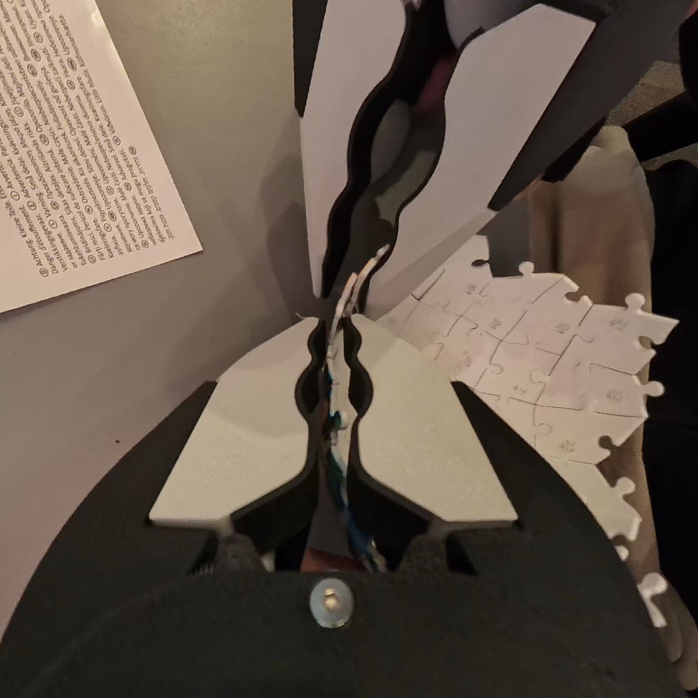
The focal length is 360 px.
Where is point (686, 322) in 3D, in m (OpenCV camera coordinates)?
(0.200, -0.016, 0.227)

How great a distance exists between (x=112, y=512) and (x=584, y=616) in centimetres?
7.6

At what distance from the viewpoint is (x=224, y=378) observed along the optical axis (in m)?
0.09

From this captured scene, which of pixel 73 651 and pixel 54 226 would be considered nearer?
pixel 73 651

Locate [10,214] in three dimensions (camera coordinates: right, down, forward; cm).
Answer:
(-11.7, -4.6, 11.9)

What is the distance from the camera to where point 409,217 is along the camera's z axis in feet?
0.37

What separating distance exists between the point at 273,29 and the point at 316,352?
140 millimetres

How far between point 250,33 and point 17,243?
0.12 m

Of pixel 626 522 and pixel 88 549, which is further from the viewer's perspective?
pixel 626 522

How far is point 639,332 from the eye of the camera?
0.14 meters

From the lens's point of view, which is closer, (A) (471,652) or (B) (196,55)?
(A) (471,652)

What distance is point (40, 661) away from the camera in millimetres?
45

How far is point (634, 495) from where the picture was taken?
0.24 m

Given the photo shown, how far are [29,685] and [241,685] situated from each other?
0.03 m

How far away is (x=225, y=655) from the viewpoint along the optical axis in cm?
4.3

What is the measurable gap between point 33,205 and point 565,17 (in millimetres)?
163

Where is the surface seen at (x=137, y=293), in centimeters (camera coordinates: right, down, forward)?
(-8.3, -2.1, 13.7)

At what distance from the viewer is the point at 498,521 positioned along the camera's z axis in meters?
0.06

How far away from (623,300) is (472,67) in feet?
0.69

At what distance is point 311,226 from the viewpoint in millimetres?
130

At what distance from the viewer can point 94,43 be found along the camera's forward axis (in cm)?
12.6
